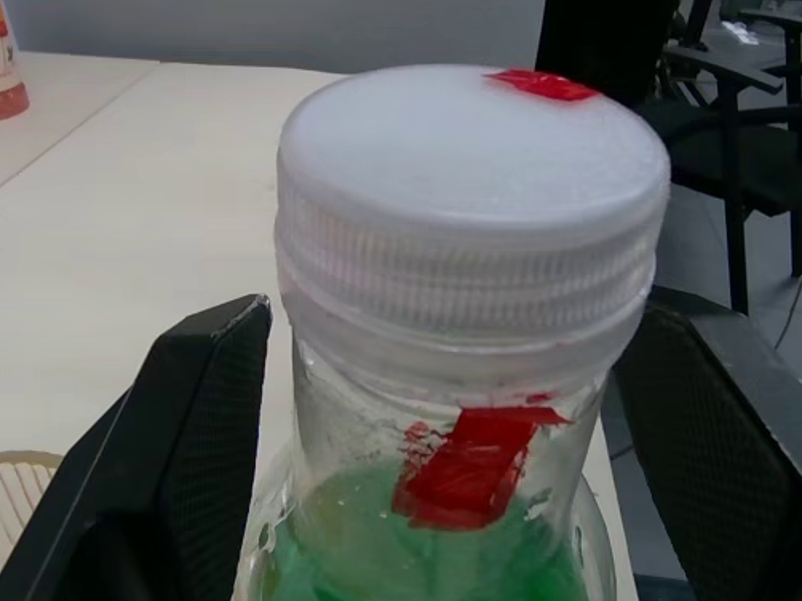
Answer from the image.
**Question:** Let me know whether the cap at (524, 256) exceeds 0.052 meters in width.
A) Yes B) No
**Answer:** B

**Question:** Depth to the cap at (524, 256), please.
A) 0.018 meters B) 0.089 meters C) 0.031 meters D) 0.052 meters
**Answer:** D

